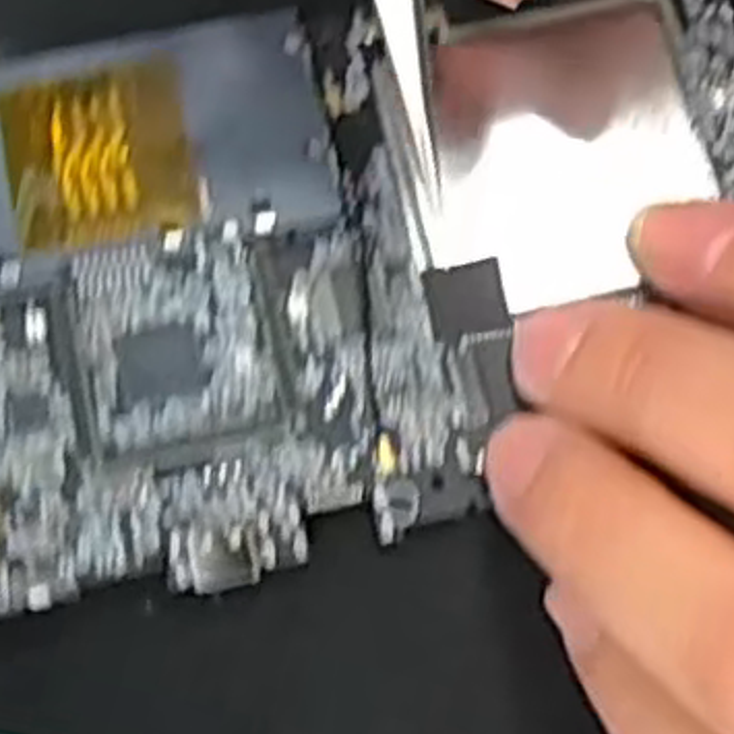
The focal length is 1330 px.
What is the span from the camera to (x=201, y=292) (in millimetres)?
179

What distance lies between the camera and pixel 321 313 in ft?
0.589

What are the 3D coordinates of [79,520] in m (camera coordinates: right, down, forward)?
(-0.037, 0.020, 0.171)

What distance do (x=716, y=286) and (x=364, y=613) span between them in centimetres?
6.1

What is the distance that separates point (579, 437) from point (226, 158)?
0.061m

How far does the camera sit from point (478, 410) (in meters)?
0.177

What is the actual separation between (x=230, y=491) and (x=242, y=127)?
50 millimetres

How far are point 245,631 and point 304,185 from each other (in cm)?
6.0

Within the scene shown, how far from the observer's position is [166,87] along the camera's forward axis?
183 millimetres

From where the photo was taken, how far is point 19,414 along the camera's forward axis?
0.175 m

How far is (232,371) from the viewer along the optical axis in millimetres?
177

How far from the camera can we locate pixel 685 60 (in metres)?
0.191

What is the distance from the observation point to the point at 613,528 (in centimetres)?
14.7

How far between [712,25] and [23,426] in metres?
0.112

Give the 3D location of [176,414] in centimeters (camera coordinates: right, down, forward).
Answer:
(-2.5, 0.6, 17.5)

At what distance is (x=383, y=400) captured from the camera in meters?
0.177

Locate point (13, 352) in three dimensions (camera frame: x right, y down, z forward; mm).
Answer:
(-47, -2, 177)

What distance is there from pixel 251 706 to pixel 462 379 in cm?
5.0
